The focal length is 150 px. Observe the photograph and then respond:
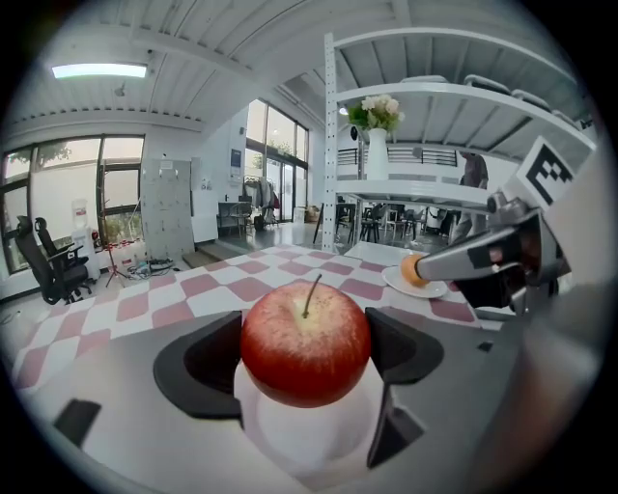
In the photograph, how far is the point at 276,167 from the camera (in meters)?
4.723

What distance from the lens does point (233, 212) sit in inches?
123.47

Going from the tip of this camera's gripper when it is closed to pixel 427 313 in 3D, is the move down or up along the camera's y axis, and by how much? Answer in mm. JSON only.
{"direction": "down", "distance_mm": 63}

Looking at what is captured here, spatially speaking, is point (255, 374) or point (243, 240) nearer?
point (255, 374)

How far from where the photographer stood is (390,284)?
0.273 m

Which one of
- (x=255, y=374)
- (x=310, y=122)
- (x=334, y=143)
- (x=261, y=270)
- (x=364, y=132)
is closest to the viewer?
(x=255, y=374)

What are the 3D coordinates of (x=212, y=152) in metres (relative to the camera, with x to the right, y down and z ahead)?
(-2.127, -2.016, 2.618)

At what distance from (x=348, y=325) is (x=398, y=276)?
11.76 inches

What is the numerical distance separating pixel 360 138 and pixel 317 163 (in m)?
5.539

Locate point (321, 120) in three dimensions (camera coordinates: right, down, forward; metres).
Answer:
(0.525, -4.975, 4.866)

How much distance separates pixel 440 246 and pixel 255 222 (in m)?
4.714

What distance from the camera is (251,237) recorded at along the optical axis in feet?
9.877

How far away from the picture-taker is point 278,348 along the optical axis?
0.064 meters

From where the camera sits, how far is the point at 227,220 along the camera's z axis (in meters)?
3.053

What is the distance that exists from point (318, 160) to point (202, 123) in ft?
15.083

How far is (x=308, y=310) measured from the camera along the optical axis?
0.267 ft

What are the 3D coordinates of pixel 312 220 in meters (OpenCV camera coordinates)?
(0.165, -0.870, 5.607)

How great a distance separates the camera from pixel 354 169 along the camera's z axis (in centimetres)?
585.6

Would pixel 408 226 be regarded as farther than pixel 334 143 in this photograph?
Yes

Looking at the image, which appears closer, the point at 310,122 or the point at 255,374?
the point at 255,374

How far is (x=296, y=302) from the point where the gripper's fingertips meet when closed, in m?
0.032

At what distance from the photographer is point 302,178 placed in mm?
5678

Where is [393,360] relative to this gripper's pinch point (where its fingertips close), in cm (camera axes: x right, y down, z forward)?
(4.0, 1.3, -4.8)

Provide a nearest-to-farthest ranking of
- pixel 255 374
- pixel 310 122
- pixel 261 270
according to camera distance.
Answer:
1. pixel 255 374
2. pixel 261 270
3. pixel 310 122

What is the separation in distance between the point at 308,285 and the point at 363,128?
745mm

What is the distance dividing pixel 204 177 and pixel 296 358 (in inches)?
136.12

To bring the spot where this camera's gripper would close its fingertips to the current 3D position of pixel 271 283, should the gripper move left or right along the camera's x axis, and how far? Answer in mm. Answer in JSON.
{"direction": "left", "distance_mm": 84}
